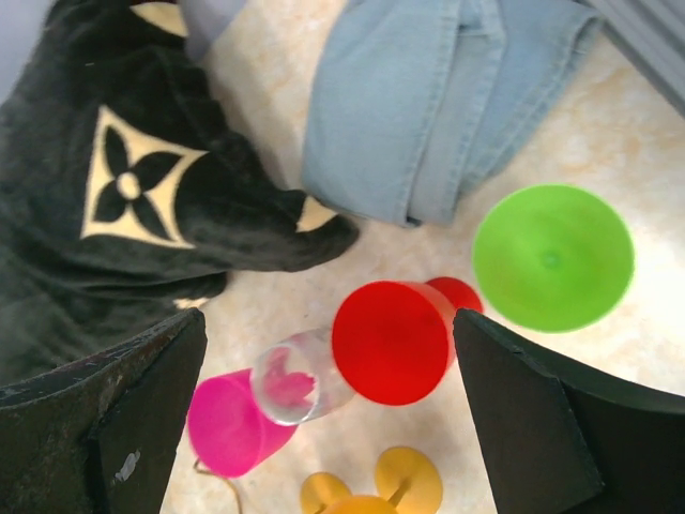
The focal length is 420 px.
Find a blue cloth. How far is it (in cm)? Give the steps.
Position in the image: (434, 90)
Edge pixels: (309, 112), (546, 112)
Span in the image = 546 - 309 = 237 px
Physical span: about 23.6 cm
Distance from the camera = focal length * physical span / span in the image = 420 * 23.6 / 237 = 41.8 cm
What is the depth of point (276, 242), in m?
0.424
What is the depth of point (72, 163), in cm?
39.6
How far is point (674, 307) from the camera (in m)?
0.338
